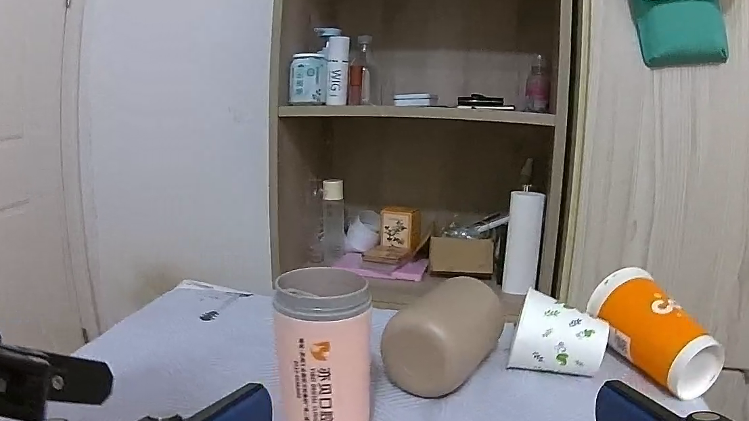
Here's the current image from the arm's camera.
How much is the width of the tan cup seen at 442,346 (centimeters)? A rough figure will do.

Approx. 7 cm

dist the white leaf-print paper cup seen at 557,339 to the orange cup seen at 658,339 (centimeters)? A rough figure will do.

Approx. 9 cm

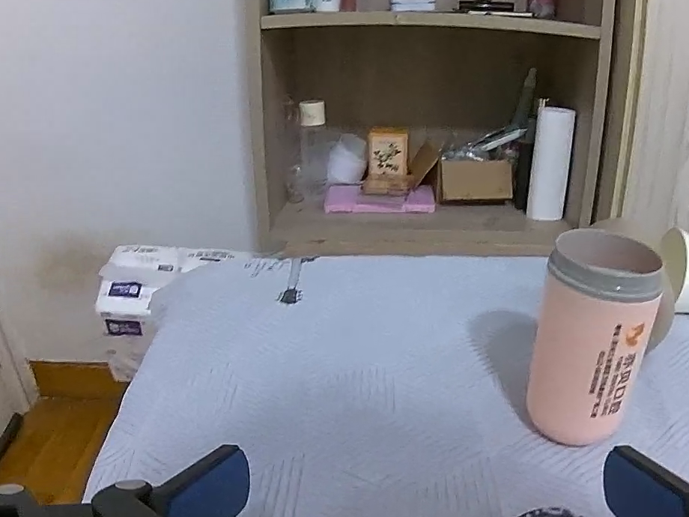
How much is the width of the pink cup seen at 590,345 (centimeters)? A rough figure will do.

Approx. 6 cm

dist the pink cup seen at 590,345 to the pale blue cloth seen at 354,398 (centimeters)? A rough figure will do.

Approx. 15 cm

